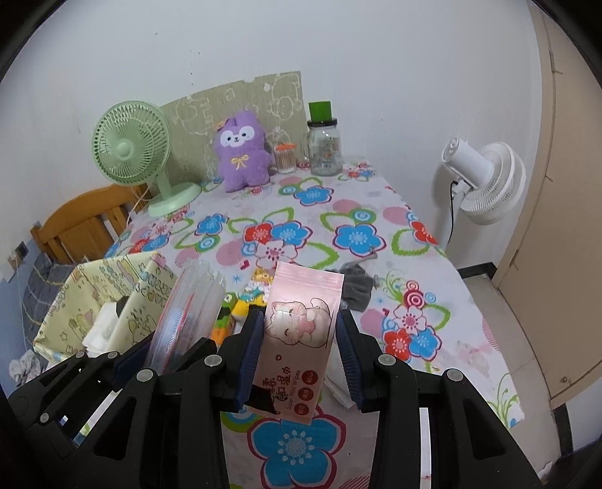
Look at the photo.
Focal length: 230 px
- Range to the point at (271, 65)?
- Roughly 18.5 inches.
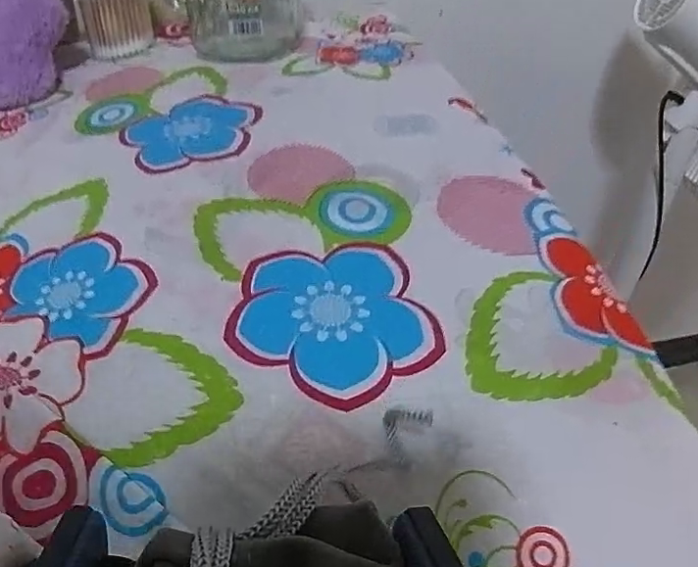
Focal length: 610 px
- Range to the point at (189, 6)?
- Roughly 16.1 inches.
